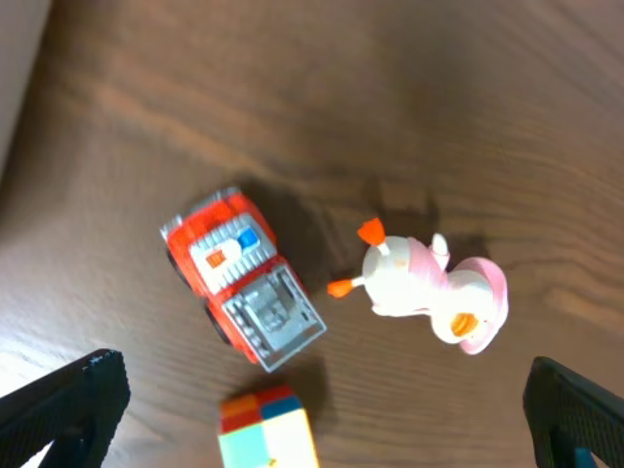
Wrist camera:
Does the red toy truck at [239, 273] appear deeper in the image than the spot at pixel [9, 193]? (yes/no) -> No.
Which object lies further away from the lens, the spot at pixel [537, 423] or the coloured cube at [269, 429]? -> The coloured cube at [269, 429] is further away.
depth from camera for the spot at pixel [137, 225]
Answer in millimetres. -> It's 275 millimetres away.
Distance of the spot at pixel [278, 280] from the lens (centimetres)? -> Roughly 21.6 centimetres from the viewpoint.
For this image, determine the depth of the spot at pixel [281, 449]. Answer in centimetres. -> 24.4 centimetres or so.
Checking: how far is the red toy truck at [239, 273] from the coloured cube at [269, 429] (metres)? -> 0.095 metres or so.
